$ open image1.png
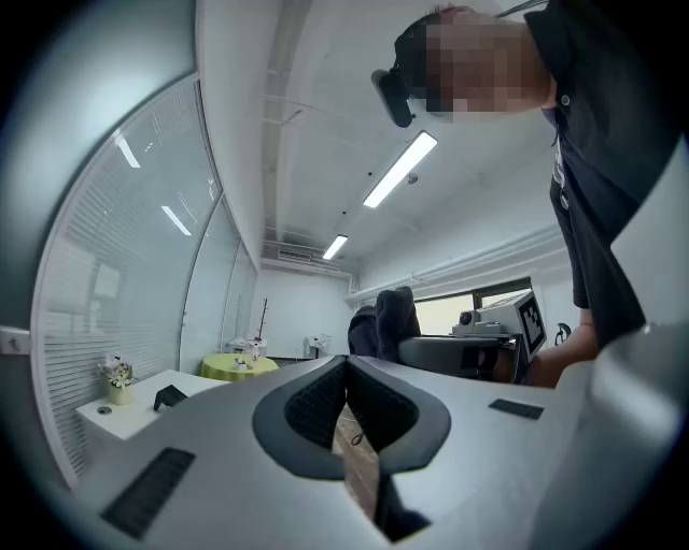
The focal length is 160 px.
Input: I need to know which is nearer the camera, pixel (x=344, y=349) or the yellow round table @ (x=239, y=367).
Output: The yellow round table @ (x=239, y=367)
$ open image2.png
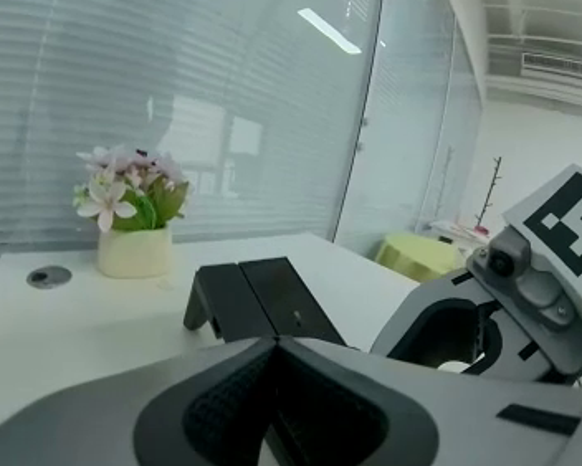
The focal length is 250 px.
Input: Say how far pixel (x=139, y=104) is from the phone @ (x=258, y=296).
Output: 41 cm
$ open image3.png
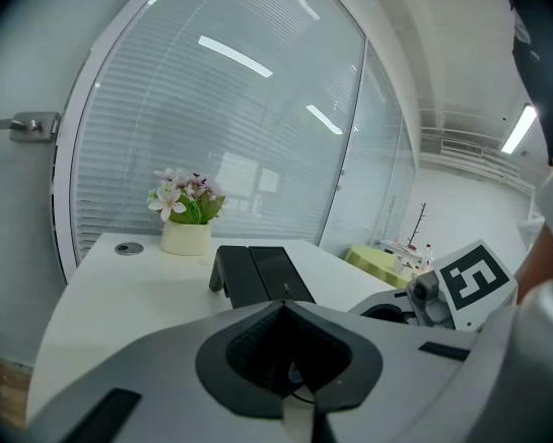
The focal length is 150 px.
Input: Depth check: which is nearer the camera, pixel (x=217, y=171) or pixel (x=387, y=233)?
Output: Pixel (x=217, y=171)
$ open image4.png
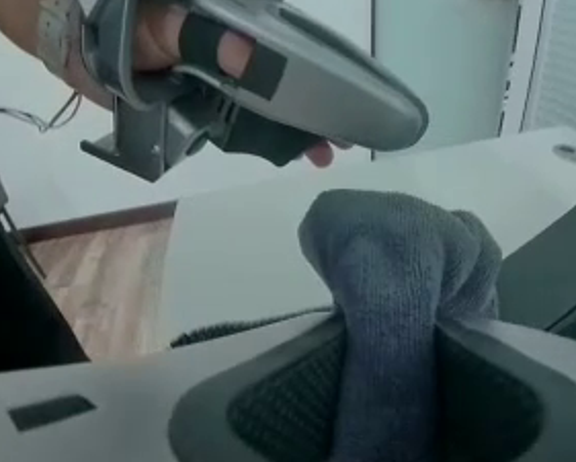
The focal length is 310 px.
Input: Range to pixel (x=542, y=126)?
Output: 44 cm
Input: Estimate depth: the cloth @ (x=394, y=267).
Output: 10 cm
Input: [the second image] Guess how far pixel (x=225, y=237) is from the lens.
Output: 61 cm
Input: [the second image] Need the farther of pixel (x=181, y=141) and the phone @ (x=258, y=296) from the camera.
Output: Pixel (x=181, y=141)
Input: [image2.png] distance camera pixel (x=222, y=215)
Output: 58 cm
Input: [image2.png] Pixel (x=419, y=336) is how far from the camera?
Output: 15 cm
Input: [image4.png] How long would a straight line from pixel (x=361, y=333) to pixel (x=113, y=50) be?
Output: 13 cm
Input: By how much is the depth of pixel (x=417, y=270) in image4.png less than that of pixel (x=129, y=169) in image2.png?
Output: 22 cm
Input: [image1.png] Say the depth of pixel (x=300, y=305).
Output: 424 cm
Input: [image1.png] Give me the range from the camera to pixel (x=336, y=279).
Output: 490 cm
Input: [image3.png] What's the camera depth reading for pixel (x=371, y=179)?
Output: 111 cm
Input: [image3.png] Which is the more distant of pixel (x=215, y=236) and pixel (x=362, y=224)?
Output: Pixel (x=362, y=224)
